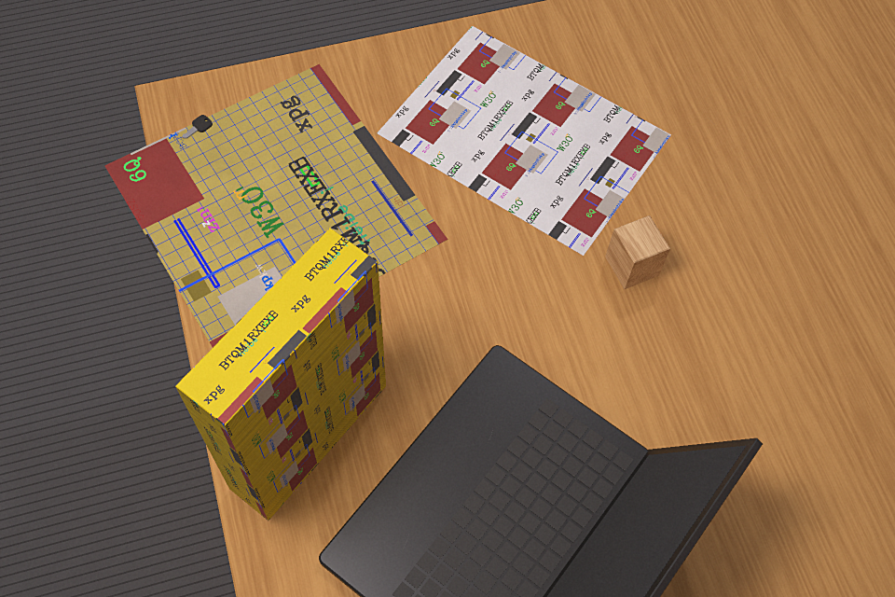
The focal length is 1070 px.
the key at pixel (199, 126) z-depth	1.3m
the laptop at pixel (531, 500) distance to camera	1.1m
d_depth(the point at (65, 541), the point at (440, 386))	0.5m
